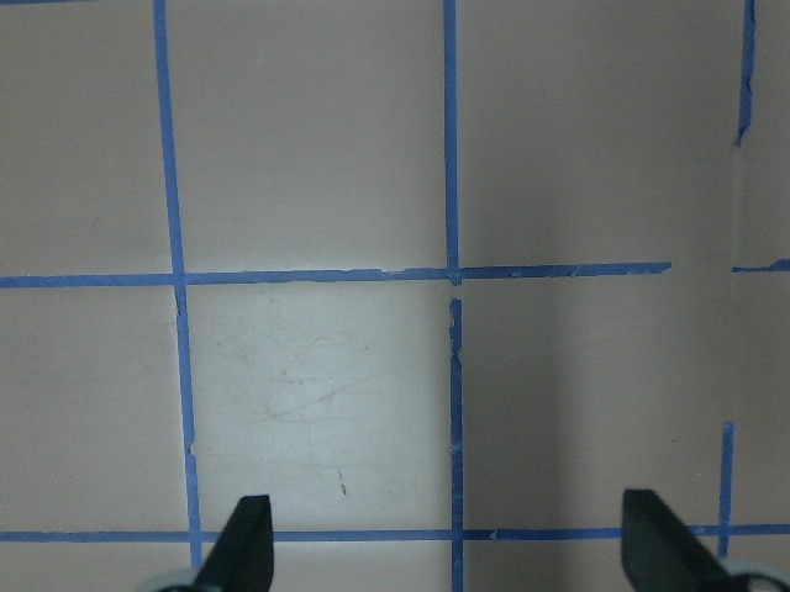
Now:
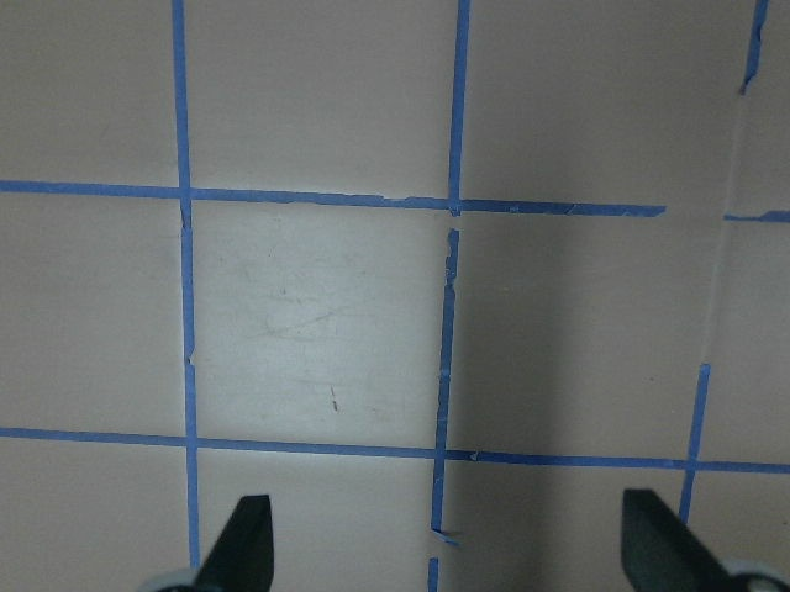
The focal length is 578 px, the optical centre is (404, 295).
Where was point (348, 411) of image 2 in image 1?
[358, 494]
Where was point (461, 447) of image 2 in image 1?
[478, 525]
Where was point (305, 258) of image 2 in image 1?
[304, 337]
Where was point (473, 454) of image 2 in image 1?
[492, 533]
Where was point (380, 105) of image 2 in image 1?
[373, 179]
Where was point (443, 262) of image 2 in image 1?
[447, 332]
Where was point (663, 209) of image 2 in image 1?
[669, 265]
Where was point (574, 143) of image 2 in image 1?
[572, 205]
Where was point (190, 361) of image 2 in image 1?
[191, 452]
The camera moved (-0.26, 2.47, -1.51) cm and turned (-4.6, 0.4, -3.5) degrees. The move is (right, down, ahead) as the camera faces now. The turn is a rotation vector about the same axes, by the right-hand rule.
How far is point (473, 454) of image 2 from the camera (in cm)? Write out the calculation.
Same point in image 1: (492, 533)
Lens distortion: small
Without the rotation = (492, 533) rotated by (4.6, -0.4, 3.5) degrees = (473, 485)
Parallax in y = 485 - 454 = 31 px
Pixels from centre = 485 - 295 = 190 px
Depth = (focal length * move down - pixels from centre * move ahead) / parallax = (578 * 2.47 - 190 * (-1.51)) / 31 = (1427.66 - (-286.9)) / 31 = 1714.56 / 31 = 55.3 cm
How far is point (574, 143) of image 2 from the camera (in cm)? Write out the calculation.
Same point in image 1: (572, 205)
Lens distortion: small
Without the rotation = (572, 205) rotated by (4.6, -0.4, 3.5) degrees = (577, 168)
Parallax in y = 168 - 143 = 25 px
Pixels from centre = 168 - 295 = -127 px
Depth = (focal length * move down - pixels from centre * move ahead) / parallax = (578 * 2.47 - (-127) * (-1.51)) / 25 = (1427.66 - 191.77) / 25 = 1235.89 / 25 = 49.4 cm
